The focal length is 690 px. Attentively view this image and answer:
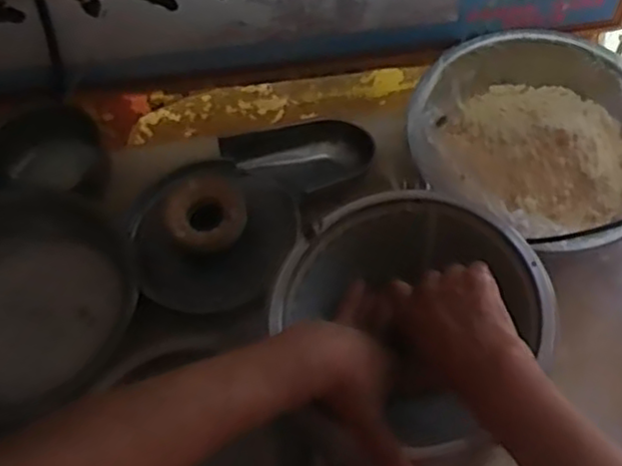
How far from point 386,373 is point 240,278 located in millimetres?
489

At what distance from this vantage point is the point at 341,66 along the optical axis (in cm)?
116.5

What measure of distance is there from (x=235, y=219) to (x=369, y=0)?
1.251ft

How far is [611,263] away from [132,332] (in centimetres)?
67.8

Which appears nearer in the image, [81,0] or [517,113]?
[81,0]

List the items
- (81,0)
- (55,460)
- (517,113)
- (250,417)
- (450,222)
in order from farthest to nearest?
1. (517,113)
2. (81,0)
3. (450,222)
4. (250,417)
5. (55,460)

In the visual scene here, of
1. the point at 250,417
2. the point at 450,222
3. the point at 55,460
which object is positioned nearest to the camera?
the point at 55,460

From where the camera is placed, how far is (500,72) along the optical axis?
3.762 ft

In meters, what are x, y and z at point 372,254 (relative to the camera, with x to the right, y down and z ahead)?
(0.057, 0.019, 0.621)

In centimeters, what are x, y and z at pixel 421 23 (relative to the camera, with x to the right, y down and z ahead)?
(17.6, -33.3, 107.0)

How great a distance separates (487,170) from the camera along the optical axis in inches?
40.42

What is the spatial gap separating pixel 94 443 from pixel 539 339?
13.17 inches

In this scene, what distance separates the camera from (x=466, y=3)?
40.78 inches

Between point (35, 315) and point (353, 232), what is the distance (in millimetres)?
609

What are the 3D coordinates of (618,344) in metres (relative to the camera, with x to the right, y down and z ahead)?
(0.463, 0.171, 0.991)

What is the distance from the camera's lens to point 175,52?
1.093m

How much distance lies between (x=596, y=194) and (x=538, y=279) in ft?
1.613

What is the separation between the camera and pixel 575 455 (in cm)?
39.9

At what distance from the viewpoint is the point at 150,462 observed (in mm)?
397

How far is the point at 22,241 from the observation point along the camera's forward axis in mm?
1080

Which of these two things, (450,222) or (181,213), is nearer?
(450,222)

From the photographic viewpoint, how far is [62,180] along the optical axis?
1.223 meters

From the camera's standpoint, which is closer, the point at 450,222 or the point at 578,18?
the point at 450,222
